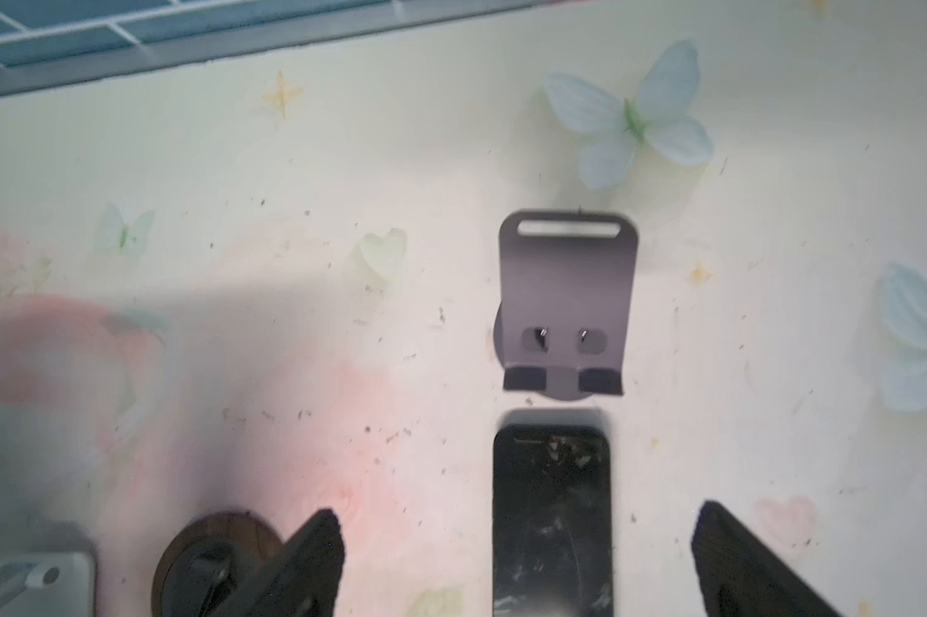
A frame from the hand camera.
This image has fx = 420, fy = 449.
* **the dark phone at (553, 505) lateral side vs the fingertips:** right
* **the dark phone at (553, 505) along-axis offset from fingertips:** 11.0 cm
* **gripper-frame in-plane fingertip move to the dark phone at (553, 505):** right 2.7 cm, down 13.8 cm
